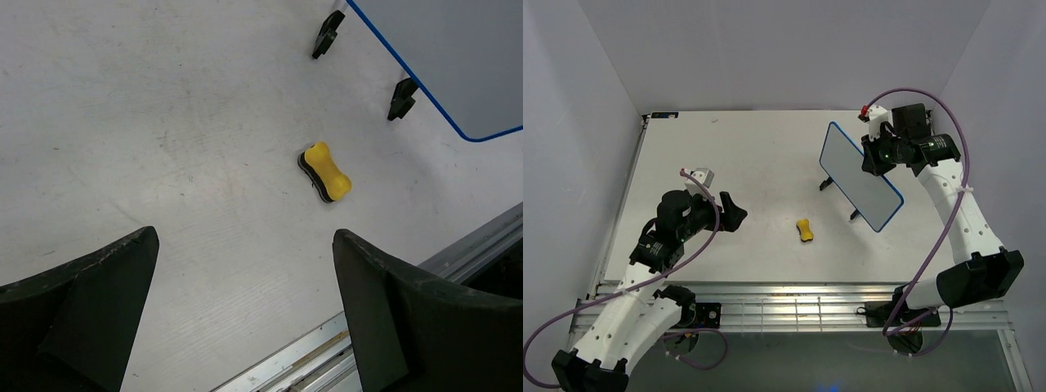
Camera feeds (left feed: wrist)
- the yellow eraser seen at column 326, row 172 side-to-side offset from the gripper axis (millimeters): right: 90
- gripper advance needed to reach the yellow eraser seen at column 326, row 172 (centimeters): 18.8
